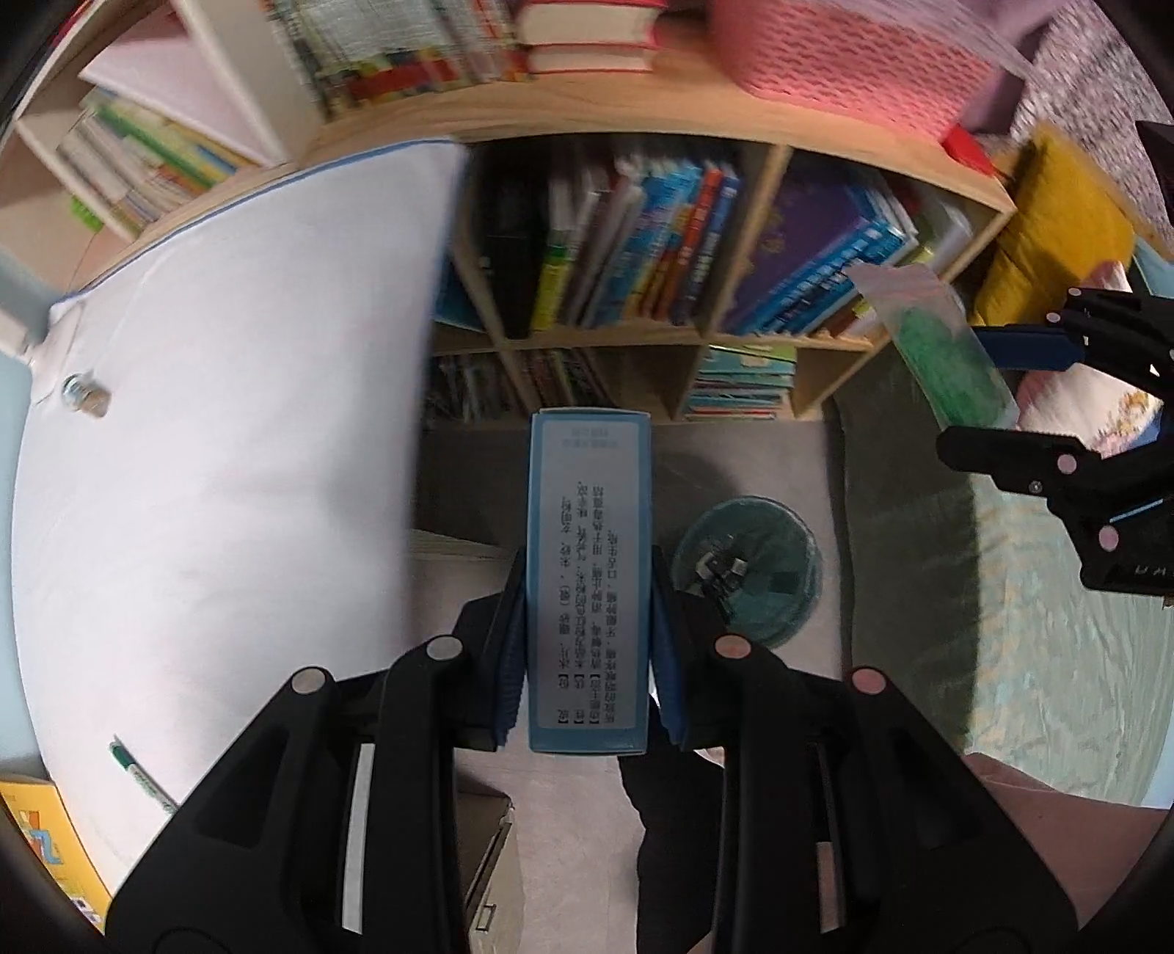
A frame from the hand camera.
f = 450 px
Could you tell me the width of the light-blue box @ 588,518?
Best guess: 2.6 cm.
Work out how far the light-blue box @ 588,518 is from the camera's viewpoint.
I'd say 9.6 cm.
